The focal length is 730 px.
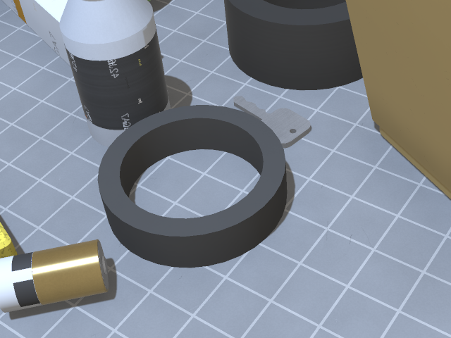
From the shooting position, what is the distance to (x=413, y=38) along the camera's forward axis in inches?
12.38

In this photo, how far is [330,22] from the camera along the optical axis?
427 millimetres

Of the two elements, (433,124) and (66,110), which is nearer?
(433,124)

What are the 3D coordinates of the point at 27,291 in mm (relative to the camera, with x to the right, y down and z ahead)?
(-92, 57, 341)

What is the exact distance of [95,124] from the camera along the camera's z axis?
42.9 cm

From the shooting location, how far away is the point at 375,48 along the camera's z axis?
1.174 ft

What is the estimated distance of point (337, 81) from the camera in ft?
1.50

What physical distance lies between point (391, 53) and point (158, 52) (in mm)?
136

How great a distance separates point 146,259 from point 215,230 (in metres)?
0.04

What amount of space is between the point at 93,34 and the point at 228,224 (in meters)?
0.12

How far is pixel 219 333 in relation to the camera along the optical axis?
33.7 centimetres

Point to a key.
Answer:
[278, 121]

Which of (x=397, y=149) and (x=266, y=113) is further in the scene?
(x=266, y=113)

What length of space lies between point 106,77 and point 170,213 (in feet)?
0.27

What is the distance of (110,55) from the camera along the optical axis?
389 mm

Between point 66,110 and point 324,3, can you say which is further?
point 324,3

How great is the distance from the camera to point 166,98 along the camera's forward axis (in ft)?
1.43

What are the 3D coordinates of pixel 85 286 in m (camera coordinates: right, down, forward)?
(-0.066, 0.055, 0.344)
